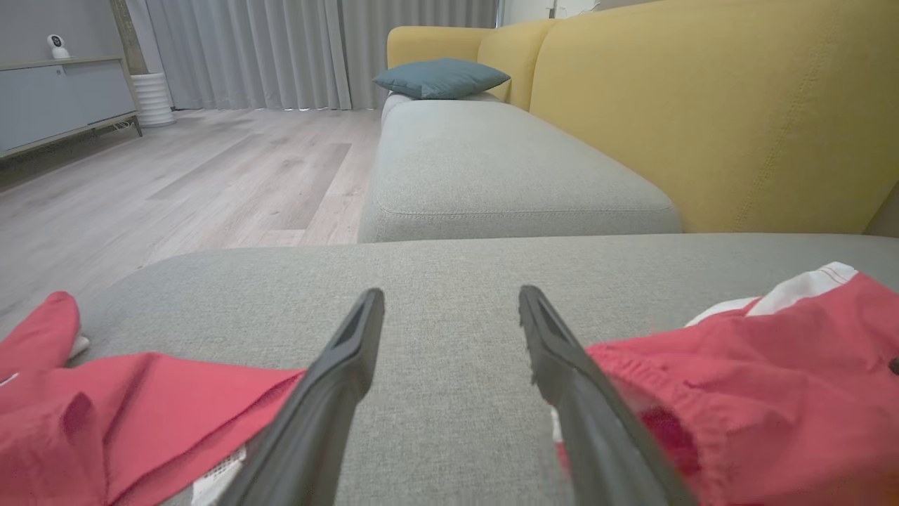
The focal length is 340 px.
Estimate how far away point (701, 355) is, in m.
0.145
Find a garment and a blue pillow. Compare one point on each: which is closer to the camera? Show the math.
Garment: pixel (123, 424), depth ≈ 17.5 cm
Blue pillow: pixel (447, 78), depth ≈ 147.7 cm
Depths: 17.5 < 147.7
Closer to the camera: garment
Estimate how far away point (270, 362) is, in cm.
21.8
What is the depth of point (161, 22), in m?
2.778
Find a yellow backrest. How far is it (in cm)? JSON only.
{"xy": [732, 93], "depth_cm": 53.2}
